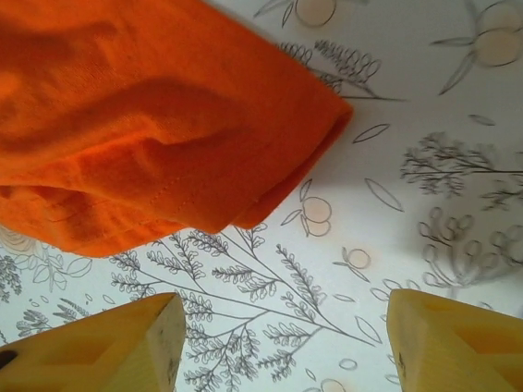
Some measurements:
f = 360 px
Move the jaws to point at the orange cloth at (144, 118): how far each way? Correction is 4.5 centimeters left and 3.7 centimeters up.
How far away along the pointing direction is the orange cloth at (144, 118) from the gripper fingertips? The orange cloth at (144, 118): 4.4 centimeters.
